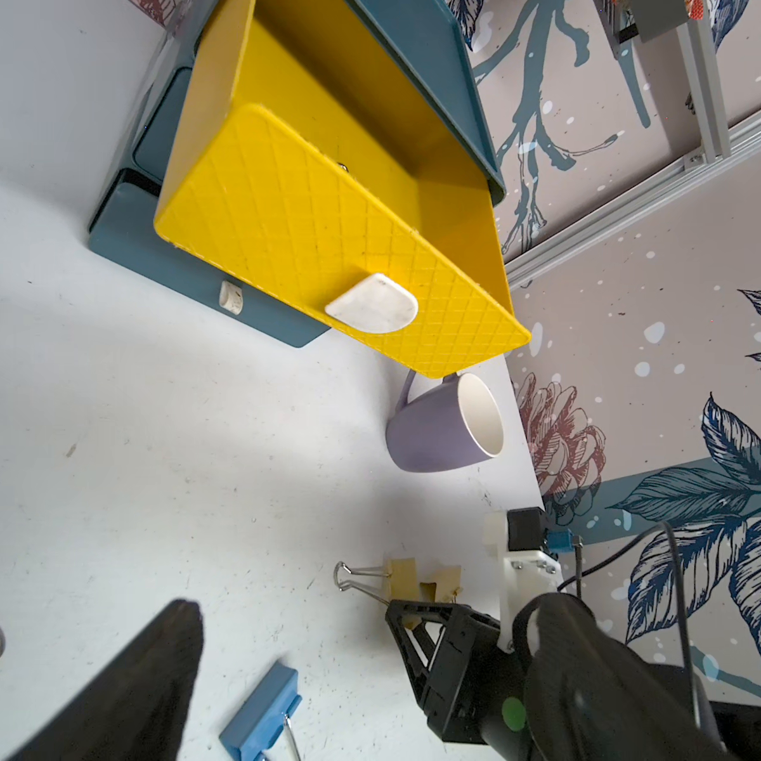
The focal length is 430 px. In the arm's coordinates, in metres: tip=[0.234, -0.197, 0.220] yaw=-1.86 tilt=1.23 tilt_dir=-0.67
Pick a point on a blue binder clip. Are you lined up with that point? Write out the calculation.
Blue binder clip: at (258, 725)
Going straight down, the gripper lands at: (65, 651)
Gap right in the image ≈ 0.107 m
Gap up in the image ≈ -0.032 m
Image right, in the arm's axes = (cos(yaw), sin(yaw)) = (cos(-1.86), sin(-1.86)) = (-0.285, -0.958)
Image up, in the arm's axes = (-sin(yaw), cos(yaw)) = (0.958, -0.285)
Move = gap right * image right + gap up * image up = 0.107 * (-0.285, -0.958) + (-0.032) * (0.958, -0.285) = (-0.061, -0.093) m
New position = tip + move = (0.234, -0.197) + (-0.061, -0.093) = (0.173, -0.290) m
Length of the move = sqrt((-0.061)^2 + (-0.093)^2) = 0.111 m
Lined up (within 0.02 m)? 0.111 >= 0.02, so no
